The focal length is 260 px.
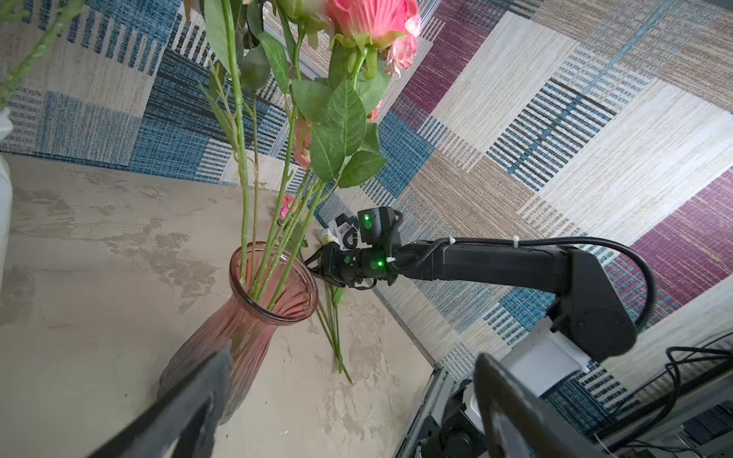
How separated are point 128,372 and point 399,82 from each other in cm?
91.5

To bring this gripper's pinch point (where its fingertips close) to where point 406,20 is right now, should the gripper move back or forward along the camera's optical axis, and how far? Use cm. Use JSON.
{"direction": "forward", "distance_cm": 12.6}

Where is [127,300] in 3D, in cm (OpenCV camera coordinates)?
(-32.1, 10.7, 36.7)

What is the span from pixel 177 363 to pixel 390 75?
370mm

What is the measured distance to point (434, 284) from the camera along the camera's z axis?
77.7cm

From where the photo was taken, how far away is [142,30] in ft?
1.470

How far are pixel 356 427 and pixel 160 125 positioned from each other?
2.267ft

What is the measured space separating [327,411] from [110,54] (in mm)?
684

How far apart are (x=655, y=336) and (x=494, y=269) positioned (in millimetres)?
468

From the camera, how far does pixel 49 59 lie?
40.2 cm

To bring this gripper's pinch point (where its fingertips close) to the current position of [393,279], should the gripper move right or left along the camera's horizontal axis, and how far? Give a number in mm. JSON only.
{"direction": "right", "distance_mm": 78}

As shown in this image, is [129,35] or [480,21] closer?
[129,35]

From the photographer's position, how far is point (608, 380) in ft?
1.893

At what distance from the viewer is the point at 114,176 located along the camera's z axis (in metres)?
0.512

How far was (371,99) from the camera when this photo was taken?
24.1 cm

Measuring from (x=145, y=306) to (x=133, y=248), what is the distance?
111 mm

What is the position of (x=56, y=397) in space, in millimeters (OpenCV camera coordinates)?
(-302, 170, 262)

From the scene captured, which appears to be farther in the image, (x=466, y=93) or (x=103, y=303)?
(x=466, y=93)

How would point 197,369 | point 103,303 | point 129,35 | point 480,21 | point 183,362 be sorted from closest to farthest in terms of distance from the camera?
point 197,369
point 183,362
point 103,303
point 129,35
point 480,21

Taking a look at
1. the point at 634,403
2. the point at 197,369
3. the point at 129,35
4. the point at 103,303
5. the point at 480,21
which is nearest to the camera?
the point at 197,369

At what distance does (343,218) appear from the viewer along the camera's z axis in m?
0.595

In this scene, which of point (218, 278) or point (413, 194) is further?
point (413, 194)

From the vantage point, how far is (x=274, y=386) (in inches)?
16.12

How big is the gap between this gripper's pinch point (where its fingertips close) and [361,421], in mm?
463

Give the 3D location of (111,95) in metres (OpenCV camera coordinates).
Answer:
(-0.449, -0.219, 0.477)

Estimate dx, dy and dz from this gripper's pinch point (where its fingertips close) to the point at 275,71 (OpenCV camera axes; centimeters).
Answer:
(-6.4, -16.8, 12.1)

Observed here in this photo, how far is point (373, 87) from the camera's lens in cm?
24.1
